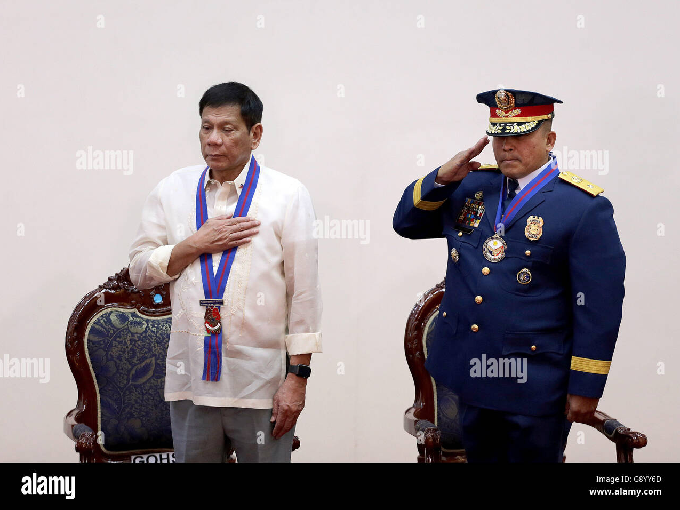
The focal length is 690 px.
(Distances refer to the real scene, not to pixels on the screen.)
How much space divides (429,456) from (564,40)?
2.13m

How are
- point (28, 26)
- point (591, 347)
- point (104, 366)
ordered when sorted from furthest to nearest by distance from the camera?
point (28, 26), point (104, 366), point (591, 347)

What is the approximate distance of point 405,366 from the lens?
11.4 feet

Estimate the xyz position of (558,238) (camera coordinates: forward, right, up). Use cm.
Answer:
(196, 62, 5)

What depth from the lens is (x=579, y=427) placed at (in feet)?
11.4

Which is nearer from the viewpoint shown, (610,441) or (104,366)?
(104,366)

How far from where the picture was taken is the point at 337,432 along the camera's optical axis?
11.4 ft

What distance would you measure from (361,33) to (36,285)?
2.00m

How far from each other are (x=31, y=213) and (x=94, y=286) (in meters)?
0.46

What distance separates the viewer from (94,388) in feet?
8.46

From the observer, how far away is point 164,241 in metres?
2.15

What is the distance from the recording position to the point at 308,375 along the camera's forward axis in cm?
206

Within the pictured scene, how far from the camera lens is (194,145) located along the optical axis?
11.2 ft

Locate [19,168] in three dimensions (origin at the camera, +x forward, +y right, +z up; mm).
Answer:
(3323, -1534, 415)

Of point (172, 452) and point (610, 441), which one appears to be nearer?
point (172, 452)

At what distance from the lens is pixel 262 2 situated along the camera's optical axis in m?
3.34

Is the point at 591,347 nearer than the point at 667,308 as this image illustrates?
Yes

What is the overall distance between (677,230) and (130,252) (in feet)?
8.60

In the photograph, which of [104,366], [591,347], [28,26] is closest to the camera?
[591,347]

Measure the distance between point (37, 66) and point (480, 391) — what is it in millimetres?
2603

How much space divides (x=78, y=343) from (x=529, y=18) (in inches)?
99.2

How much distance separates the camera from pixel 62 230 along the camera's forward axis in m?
3.36

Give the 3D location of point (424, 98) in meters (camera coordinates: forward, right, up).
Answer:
(3.39, 0.41, 0.76)
